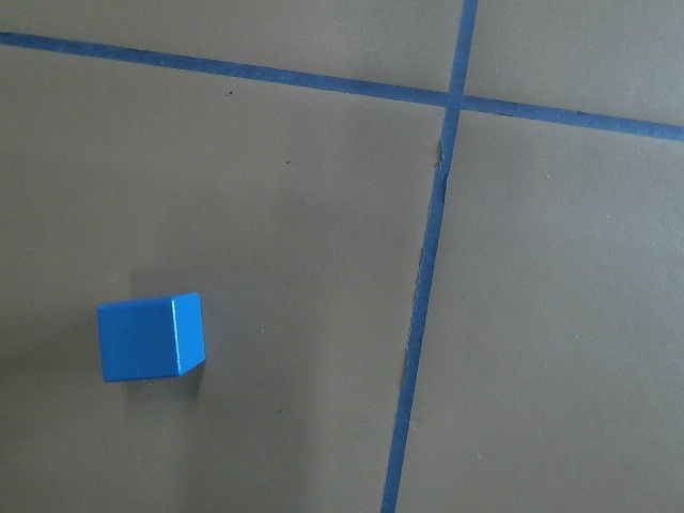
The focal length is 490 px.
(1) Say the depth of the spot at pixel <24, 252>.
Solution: 0.362 metres
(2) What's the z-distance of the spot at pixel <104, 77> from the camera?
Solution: 0.359 metres
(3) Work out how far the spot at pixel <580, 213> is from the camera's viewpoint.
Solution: 0.342 metres
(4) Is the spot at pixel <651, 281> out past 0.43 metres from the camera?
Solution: no
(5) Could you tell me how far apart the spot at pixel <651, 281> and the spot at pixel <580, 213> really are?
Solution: 0.067 metres
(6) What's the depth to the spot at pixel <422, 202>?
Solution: 0.347 metres
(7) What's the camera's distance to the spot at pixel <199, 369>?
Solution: 0.355 metres
